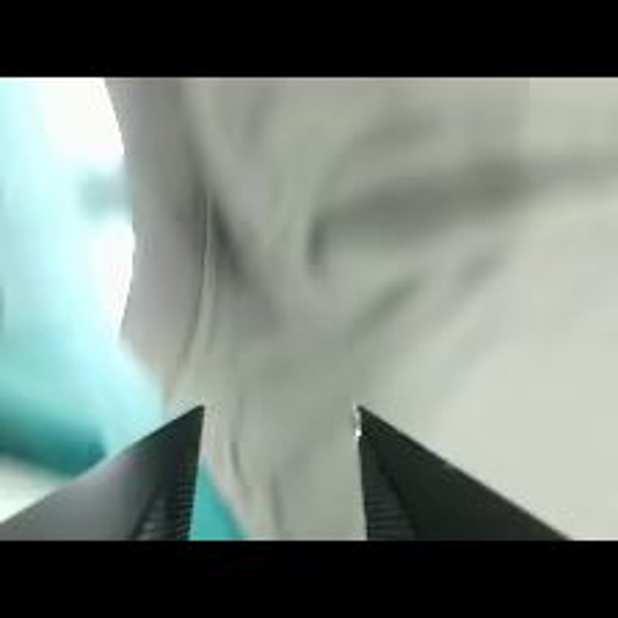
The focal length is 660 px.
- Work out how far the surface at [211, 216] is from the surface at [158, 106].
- approx. 4.3 centimetres
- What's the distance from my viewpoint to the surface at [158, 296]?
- approx. 25.8 centimetres
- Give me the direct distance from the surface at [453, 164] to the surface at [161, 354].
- approx. 13.5 centimetres
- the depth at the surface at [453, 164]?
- approx. 24.4 centimetres
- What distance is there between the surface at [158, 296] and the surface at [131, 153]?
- approx. 5.6 centimetres
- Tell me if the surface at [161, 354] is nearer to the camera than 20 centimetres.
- no
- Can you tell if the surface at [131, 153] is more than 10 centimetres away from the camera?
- yes
